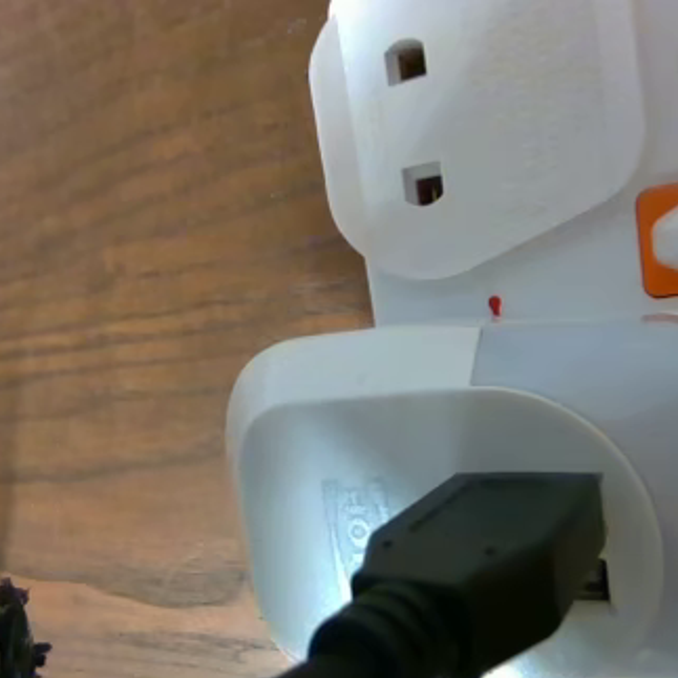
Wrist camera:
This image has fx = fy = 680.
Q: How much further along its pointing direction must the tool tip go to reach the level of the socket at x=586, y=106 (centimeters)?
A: around 3 cm
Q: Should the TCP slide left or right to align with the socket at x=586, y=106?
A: right
